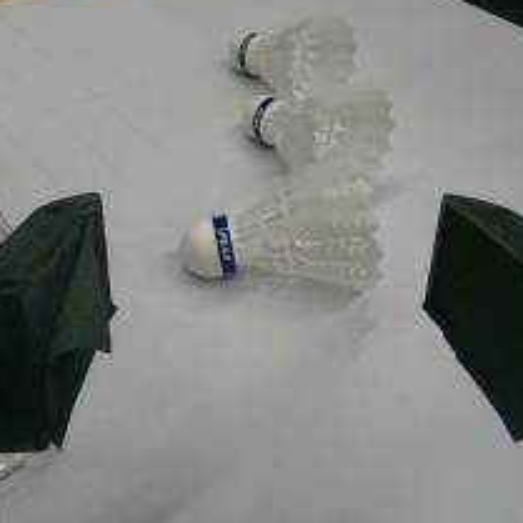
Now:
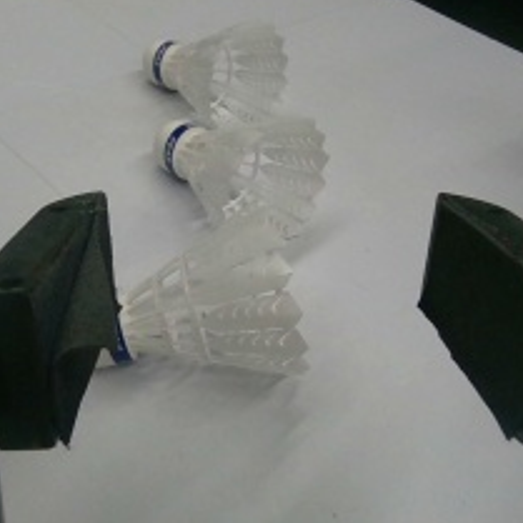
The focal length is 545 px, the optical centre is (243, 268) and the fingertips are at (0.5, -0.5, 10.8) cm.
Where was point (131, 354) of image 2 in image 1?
[236, 265]
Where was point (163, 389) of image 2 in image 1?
[260, 298]
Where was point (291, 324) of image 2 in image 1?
[369, 235]
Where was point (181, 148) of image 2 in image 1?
[268, 117]
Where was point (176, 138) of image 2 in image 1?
[264, 108]
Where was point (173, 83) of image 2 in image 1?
[256, 69]
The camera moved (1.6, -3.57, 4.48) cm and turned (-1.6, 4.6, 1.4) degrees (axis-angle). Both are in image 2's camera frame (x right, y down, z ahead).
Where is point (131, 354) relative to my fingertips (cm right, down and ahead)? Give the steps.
Match in image 1: (236, 265)
Lens distortion: small
Without the rotation = (236, 265) rotated by (1.6, -4.6, -1.4) degrees = (192, 250)
Parallax in y = 250 - 354 = -104 px
Pixels from centre = 250 - 268 = -18 px
Depth = (focal length * move down - pixels from centre * move ahead) / parallax = (545 * (-3.57) - (-18) * 4.48) / (-104) = (-1945.65 - (-80.64)) / (-104) = -1865.01 / (-104) = 17.9 cm
Right of the camera = (x - centre x) * depth / focal length = (131 - 243) * 17.9 / 545 = -3.7 cm
Down from the camera = (y - centre y) * depth / focal length = (354 - 268) * 17.9 / 545 = 2.8 cm
Offset = (right, down, depth) - fingertips = (-3.7, 2.8, 17.9) - (0.5, -0.5, 10.8) = (-4.2, 3.3, 7.1) cm
If I closed now, would that point be between the fingertips? no
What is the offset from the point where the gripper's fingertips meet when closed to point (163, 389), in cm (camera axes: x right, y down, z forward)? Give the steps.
Match in image 1: (260, 298)
Lens distortion: small
Without the rotation = (260, 298) rotated by (1.6, -4.6, -1.4) degrees = (217, 283)
Parallax in y = 283 - 389 = -106 px
Pixels from centre = 283 - 268 = 15 px
Depth = (focal length * move down - pixels from centre * move ahead) / parallax = (545 * (-3.57) - 15 * 4.48) / (-106) = (-1945.65 - 67.2) / (-106) = -2012.85 / (-106) = 19.0 cm
Right of the camera = (x - centre x) * depth / focal length = (163 - 243) * 19.0 / 545 = -2.8 cm
Down from the camera = (y - centre y) * depth / focal length = (389 - 268) * 19.0 / 545 = 4.2 cm
Offset = (right, down, depth) - fingertips = (-2.8, 4.2, 19.0) - (0.5, -0.5, 10.8) = (-3.3, 4.7, 8.2) cm
If I closed now, would that point be between the fingertips? no
